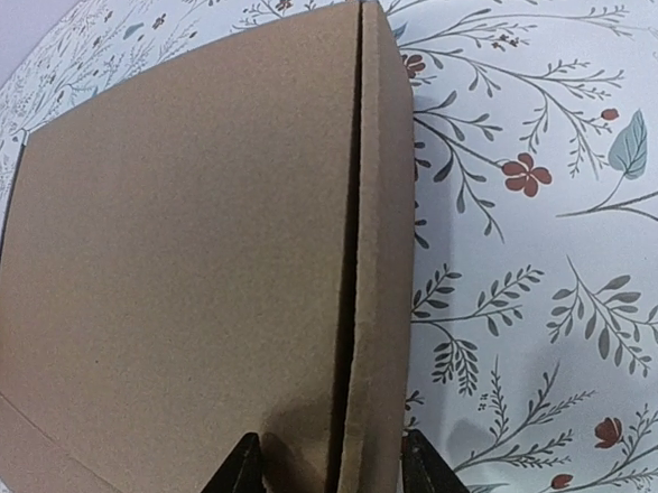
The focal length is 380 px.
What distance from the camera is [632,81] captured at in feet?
0.392

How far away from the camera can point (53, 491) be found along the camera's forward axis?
0.423 ft

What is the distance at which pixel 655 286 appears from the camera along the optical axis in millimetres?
106

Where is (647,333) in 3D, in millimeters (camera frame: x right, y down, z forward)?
(117, 31, 104)

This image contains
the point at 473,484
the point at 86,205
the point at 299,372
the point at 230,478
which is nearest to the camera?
the point at 230,478

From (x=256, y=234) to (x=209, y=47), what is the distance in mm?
89

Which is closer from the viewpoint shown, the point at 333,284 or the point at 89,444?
the point at 333,284

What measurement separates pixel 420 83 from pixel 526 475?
17.0cm

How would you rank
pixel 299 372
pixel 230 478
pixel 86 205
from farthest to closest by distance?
pixel 86 205, pixel 299 372, pixel 230 478

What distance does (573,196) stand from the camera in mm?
126

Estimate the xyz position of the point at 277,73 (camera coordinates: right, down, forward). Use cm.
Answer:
(-1.7, -5.8, 11.9)

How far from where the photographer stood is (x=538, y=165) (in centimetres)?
13.3

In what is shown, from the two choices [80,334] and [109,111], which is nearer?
[80,334]

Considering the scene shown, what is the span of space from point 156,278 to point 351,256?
6.9 cm

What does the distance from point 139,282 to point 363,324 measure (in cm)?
8.2

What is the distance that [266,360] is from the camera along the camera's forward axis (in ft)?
0.323

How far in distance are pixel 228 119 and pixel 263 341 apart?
74 millimetres

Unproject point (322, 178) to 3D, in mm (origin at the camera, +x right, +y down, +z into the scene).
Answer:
(-2, -18, 103)

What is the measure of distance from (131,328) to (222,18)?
223mm

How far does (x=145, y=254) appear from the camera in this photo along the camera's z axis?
125mm

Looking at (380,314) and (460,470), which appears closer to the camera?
(380,314)

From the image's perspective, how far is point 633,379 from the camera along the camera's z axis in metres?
0.103

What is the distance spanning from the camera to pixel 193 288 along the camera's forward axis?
4.46 inches
